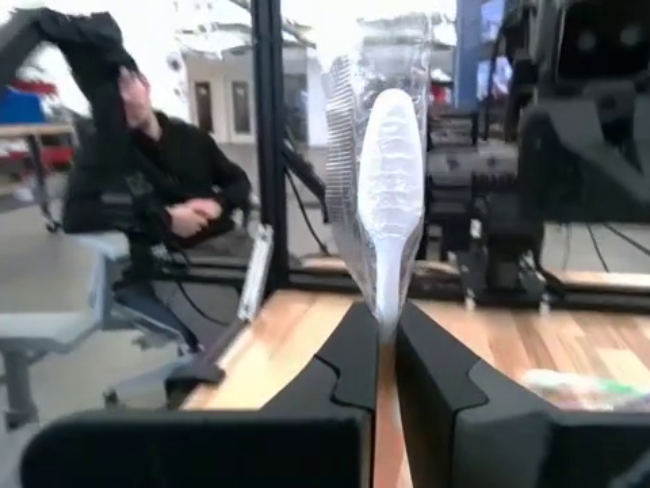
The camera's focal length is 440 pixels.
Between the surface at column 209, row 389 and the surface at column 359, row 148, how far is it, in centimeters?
43.9 centimeters

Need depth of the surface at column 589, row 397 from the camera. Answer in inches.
17.2 inches

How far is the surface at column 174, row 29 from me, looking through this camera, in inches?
150.7 inches

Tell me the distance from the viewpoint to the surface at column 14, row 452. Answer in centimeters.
62.4 centimeters

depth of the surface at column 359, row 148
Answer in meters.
0.097 meters

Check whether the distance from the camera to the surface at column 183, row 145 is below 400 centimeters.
yes

